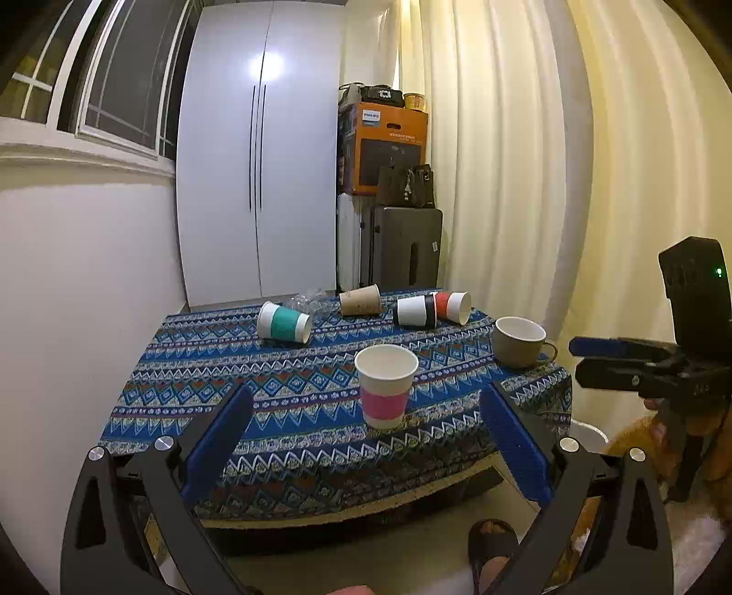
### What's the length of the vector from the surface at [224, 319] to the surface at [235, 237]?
Approximately 1.13 meters.

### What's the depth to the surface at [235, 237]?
Approximately 1.55 meters.

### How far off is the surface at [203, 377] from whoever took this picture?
Around 0.41 meters.

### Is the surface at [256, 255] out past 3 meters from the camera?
No

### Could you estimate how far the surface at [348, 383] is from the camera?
Roughly 0.43 meters.

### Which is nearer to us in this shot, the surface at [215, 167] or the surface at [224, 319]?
Pretty sure it's the surface at [224, 319].

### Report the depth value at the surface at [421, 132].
I'd say 1.39 meters.

